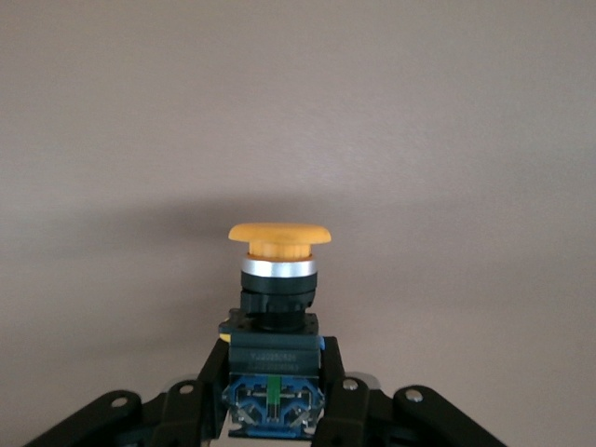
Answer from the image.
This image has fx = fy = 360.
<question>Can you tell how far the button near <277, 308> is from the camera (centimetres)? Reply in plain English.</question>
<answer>Looks like 14.2 cm.</answer>
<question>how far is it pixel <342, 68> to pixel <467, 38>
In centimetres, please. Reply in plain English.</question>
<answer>Roughly 8.7 cm.</answer>
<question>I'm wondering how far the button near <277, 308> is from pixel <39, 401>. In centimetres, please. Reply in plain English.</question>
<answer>Just about 22.6 cm.</answer>
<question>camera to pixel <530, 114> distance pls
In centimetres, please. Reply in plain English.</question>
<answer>24.7 cm from the camera.</answer>
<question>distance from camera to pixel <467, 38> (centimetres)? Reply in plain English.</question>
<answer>Around 24.0 cm.</answer>
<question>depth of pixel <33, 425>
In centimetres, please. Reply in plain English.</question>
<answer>The depth is 25.4 cm.</answer>
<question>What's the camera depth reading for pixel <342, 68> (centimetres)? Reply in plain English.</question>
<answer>23.8 cm.</answer>
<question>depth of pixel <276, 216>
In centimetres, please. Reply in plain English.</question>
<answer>The camera is 24.6 cm from pixel <276, 216>.</answer>
